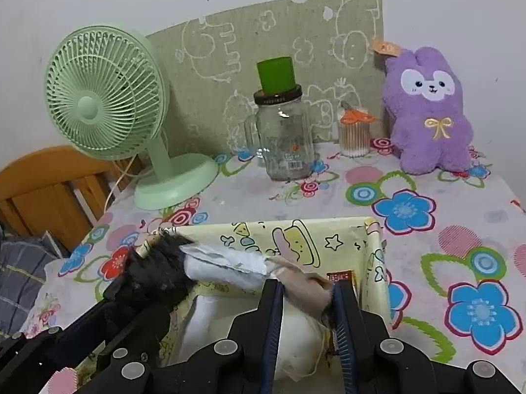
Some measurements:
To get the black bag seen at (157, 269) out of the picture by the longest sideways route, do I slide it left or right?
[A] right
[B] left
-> A
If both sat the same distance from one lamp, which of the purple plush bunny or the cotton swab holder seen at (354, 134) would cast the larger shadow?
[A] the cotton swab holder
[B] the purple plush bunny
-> B
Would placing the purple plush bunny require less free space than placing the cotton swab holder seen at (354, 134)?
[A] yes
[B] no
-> B
